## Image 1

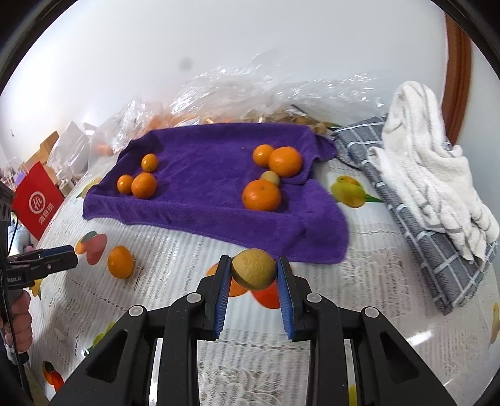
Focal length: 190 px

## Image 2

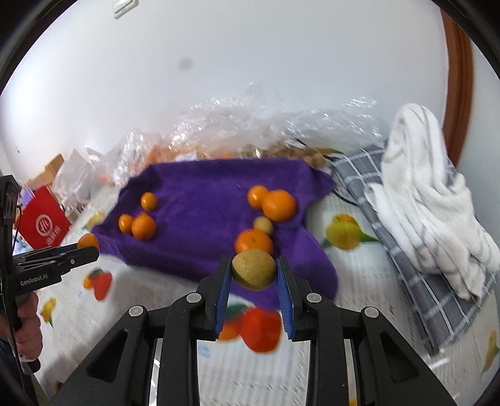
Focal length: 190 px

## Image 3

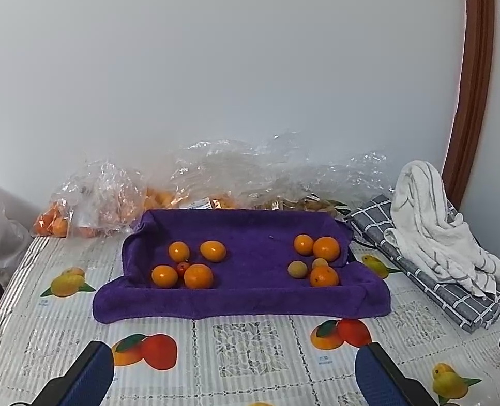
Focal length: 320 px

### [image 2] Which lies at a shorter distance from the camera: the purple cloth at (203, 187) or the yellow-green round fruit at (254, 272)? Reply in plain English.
Between the purple cloth at (203, 187) and the yellow-green round fruit at (254, 272), the lens is nearest to the yellow-green round fruit.

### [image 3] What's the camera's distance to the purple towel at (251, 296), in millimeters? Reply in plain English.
Along the camera's viewing axis, the purple towel at (251, 296) is 377 mm out.

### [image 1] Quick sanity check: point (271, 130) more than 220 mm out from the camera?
Yes

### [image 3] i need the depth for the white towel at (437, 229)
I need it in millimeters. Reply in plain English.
The white towel at (437, 229) is at a depth of 457 mm.

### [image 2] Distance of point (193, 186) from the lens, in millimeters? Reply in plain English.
The distance between the lens and point (193, 186) is 344 mm.

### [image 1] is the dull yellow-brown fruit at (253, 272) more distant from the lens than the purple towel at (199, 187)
No

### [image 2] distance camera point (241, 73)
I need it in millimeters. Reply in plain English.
Point (241, 73) sits 328 mm from the camera.

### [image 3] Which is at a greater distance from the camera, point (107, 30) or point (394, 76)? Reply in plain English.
Of point (107, 30) and point (394, 76), the more remote from the camera is point (394, 76).

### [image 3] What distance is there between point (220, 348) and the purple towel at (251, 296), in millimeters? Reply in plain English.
The Euclidean distance from point (220, 348) to the purple towel at (251, 296) measures 74 mm.

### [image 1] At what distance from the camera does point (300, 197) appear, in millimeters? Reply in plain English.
Judging by eye, point (300, 197) is 217 mm from the camera.

